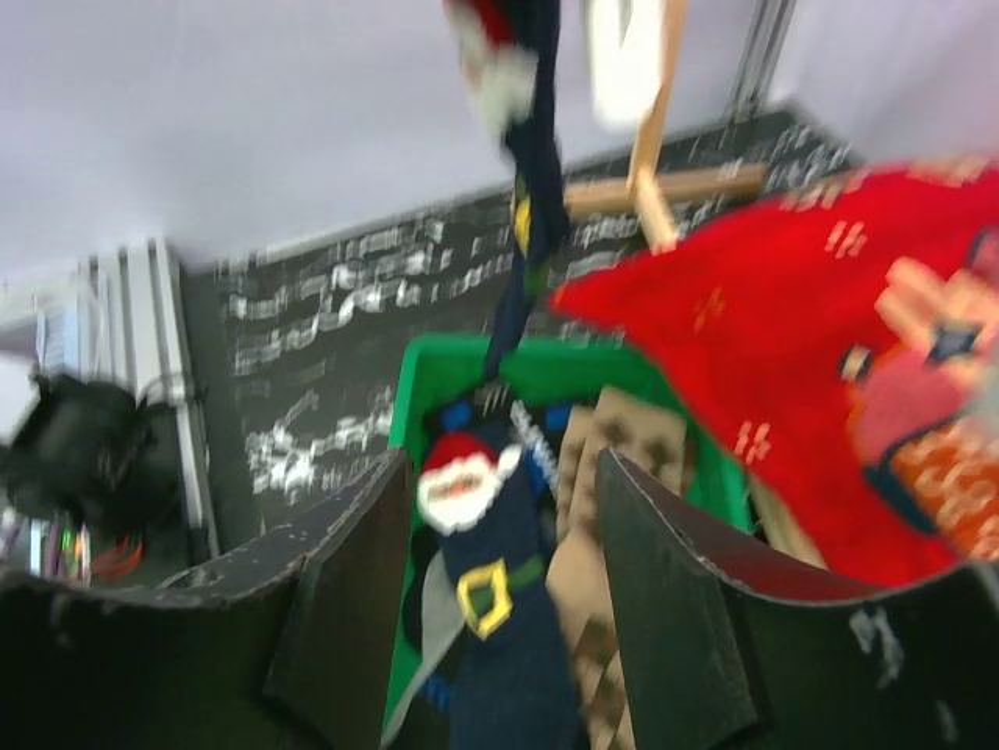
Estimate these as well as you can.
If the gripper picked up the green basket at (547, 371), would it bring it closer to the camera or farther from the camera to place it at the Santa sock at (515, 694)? closer
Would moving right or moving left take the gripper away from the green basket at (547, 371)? left
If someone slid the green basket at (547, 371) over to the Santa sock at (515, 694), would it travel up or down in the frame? down
